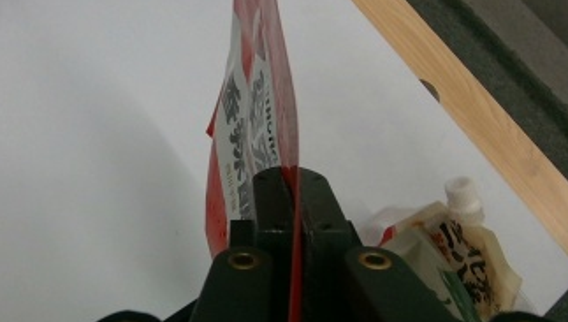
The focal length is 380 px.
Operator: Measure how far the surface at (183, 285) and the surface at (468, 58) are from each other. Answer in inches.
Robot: 51.0 inches.
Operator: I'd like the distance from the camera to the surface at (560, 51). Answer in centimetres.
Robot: 141.6 centimetres.
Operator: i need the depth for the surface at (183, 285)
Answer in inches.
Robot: 13.1 inches.
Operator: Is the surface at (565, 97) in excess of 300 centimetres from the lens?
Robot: No.
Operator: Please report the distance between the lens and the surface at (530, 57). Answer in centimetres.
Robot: 138.1 centimetres.
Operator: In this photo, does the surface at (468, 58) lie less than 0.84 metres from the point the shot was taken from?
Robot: No.
